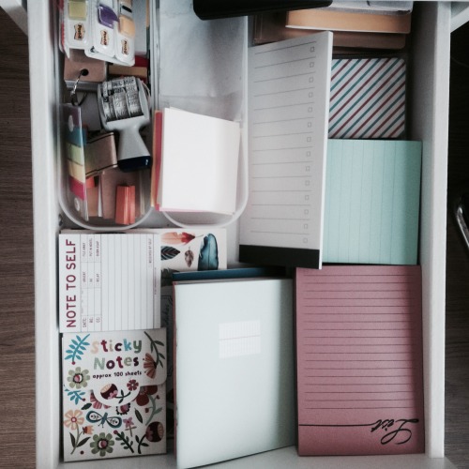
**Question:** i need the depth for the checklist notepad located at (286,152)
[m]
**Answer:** I'd say 0.659 meters.

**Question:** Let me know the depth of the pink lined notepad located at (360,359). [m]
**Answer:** Roughly 0.658 meters.

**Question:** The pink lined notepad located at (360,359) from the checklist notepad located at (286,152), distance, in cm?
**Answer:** About 17.7 centimeters, straight-line.

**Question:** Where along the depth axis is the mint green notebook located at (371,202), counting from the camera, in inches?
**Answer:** It's 26.0 inches away.

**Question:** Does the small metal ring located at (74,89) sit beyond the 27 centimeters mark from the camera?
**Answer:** Yes.

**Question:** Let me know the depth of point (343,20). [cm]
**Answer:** I'd say 64.9 centimeters.

